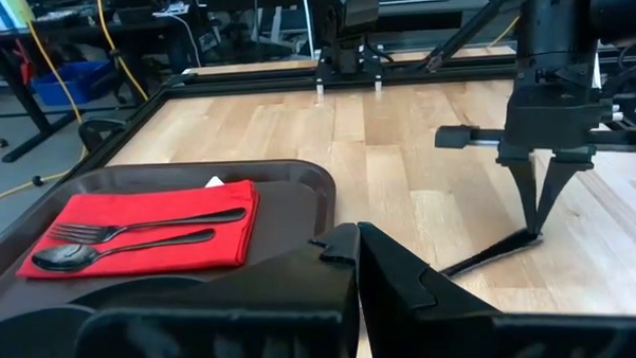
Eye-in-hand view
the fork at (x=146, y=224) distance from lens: 38.0cm.
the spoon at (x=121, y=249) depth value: 35.6cm.
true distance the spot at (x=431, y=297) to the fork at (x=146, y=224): 38.5cm.
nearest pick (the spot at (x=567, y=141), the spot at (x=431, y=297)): The spot at (x=431, y=297).
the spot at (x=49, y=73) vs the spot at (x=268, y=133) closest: The spot at (x=268, y=133).
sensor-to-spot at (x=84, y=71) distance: 310.1cm.
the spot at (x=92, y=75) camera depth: 307.3cm.
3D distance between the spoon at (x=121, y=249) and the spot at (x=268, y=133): 27.2cm.
